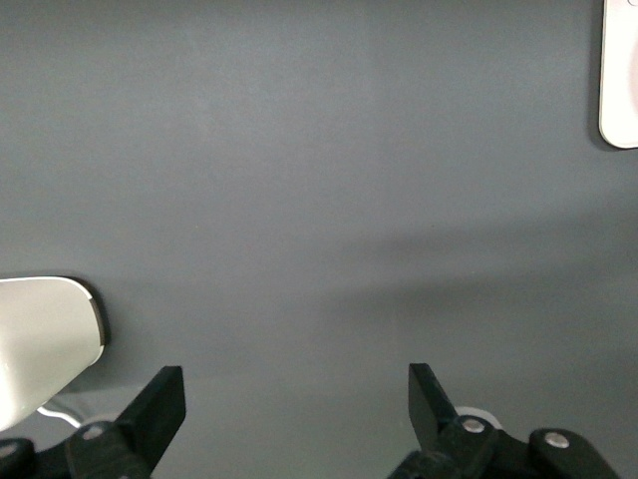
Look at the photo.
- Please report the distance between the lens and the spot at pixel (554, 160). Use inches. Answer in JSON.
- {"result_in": 18.8}
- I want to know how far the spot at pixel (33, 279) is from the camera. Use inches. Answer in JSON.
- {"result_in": 20.3}
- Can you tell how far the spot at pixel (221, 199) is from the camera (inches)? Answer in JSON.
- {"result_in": 19.7}
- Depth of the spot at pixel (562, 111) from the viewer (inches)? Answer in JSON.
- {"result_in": 18.3}
